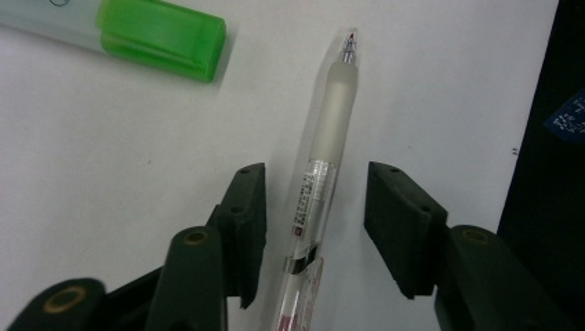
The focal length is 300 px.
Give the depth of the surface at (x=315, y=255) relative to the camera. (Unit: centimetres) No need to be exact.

The camera is separated from the surface at (x=315, y=255) by 11 cm.

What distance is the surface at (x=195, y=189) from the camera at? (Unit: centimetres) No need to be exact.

The distance from the camera to the surface at (x=195, y=189) is 12 cm.

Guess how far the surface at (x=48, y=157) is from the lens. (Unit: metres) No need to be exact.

In camera coordinates, the surface at (x=48, y=157) has a depth of 0.12 m.

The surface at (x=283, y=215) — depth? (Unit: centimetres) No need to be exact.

The z-distance from the camera to the surface at (x=283, y=215) is 12 cm.

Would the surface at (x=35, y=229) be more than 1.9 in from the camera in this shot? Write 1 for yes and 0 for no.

1

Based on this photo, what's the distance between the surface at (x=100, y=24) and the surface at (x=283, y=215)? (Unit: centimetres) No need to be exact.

The distance of the surface at (x=100, y=24) from the surface at (x=283, y=215) is about 10 cm.

